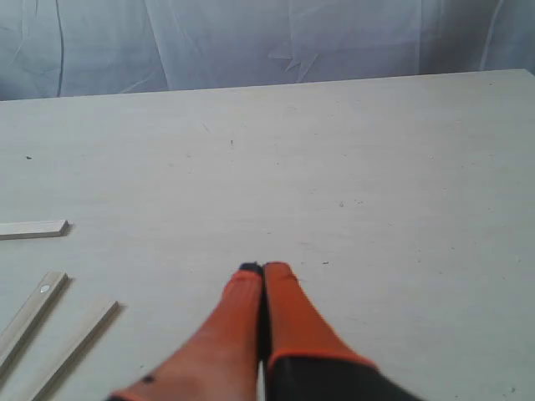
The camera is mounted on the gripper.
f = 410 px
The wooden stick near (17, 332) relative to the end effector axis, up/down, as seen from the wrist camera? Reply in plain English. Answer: Go 148 millimeters down.
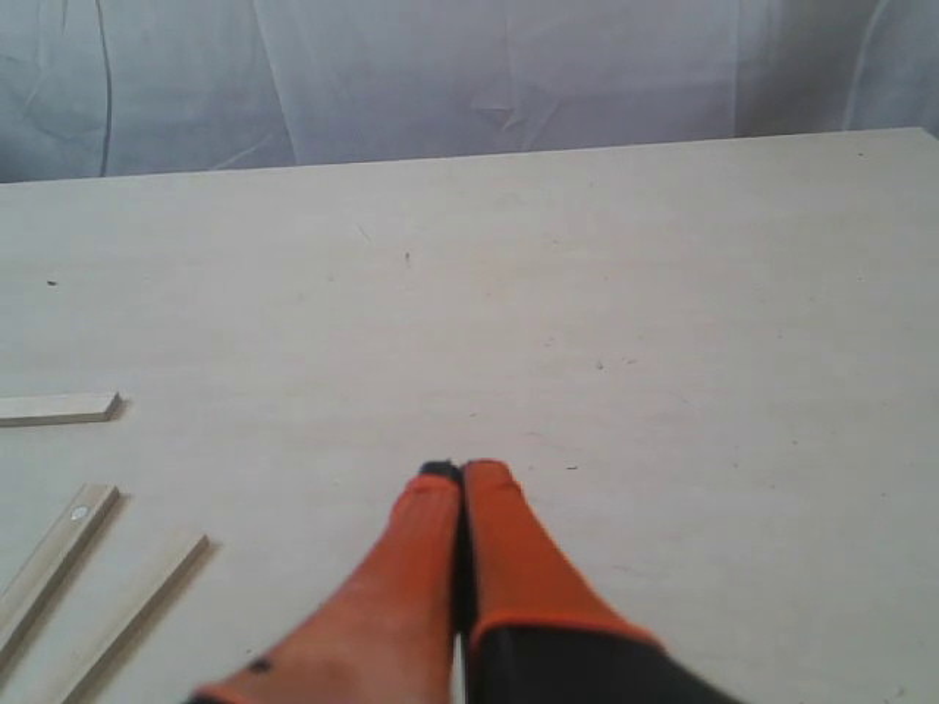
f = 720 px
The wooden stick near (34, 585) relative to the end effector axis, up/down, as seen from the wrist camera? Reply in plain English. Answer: Go 149 millimeters down.
